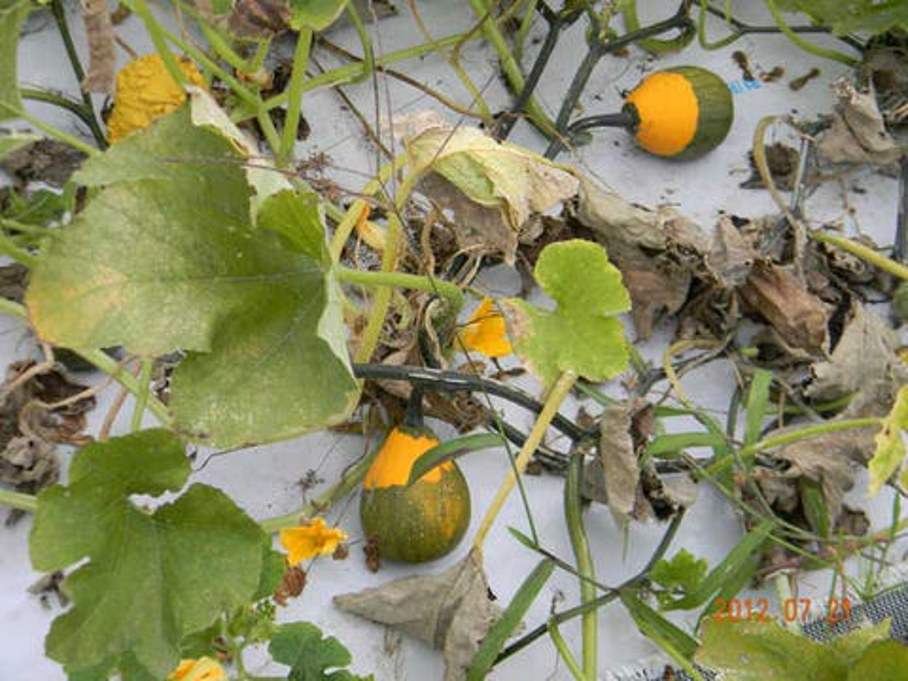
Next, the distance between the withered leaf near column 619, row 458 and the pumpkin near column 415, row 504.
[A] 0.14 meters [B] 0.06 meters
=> [A]
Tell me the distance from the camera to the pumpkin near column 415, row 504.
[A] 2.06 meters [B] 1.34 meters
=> [B]
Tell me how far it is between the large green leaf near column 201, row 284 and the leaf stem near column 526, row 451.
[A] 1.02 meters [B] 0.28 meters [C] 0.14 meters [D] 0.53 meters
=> [B]
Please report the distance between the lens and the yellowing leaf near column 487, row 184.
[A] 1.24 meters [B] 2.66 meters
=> [A]
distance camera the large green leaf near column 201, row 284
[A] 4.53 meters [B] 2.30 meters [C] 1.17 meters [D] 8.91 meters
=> [C]
